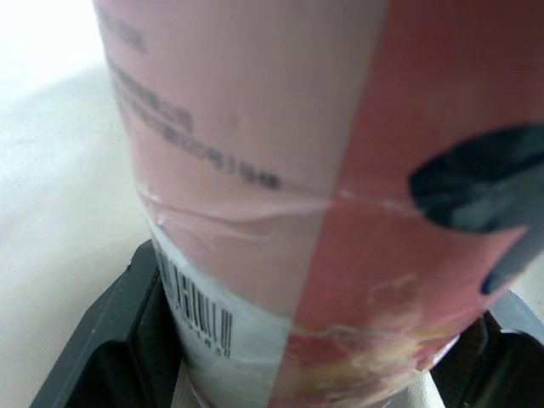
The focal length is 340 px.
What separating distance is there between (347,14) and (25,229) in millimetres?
112

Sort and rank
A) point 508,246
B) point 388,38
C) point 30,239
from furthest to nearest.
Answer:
point 30,239, point 508,246, point 388,38

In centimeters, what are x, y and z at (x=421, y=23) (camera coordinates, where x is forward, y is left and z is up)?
(3.6, -1.6, 2.0)

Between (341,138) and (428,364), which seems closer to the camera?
(341,138)

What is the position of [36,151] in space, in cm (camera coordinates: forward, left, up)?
(12.1, 8.6, 1.9)

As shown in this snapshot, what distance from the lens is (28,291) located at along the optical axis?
0.093 meters

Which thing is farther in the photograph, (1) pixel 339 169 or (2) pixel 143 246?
(2) pixel 143 246

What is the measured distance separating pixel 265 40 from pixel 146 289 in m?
0.050

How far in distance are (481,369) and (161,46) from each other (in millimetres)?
78

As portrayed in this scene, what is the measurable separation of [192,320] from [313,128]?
0.135 ft

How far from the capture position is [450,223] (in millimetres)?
48

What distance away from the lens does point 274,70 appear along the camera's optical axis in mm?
40

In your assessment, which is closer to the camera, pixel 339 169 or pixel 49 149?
pixel 339 169

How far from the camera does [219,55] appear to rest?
4.1cm

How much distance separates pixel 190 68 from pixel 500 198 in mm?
48

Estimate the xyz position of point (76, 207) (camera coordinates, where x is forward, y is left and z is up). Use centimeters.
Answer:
(11.0, 6.4, -0.1)

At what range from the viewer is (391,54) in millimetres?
37

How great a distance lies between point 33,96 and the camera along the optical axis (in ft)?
0.448

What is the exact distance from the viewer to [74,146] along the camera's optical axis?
12.5 centimetres

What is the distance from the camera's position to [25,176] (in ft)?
0.374

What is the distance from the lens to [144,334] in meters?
0.062

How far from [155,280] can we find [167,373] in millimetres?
21

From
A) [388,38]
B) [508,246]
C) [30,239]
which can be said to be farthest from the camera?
[30,239]
